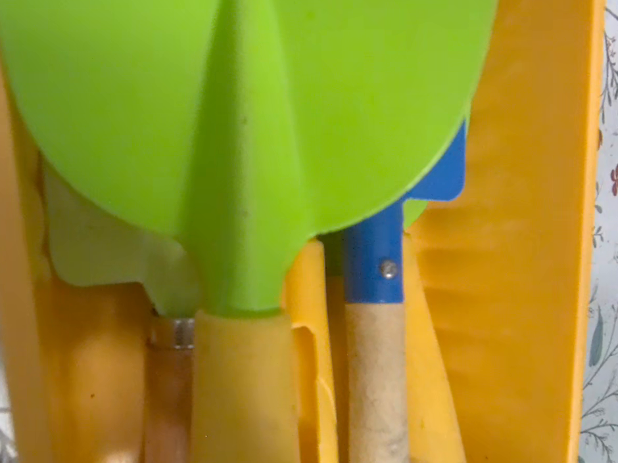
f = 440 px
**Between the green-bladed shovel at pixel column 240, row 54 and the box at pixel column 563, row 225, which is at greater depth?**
the box

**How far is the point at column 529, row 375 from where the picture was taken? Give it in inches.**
Approximately 6.5 inches.

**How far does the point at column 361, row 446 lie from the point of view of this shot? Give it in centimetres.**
Around 12.7 centimetres.

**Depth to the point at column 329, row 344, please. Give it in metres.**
0.134 metres.

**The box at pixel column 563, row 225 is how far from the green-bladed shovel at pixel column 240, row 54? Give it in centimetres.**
Best guess: 12.5 centimetres.

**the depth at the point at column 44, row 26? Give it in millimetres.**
63 millimetres.

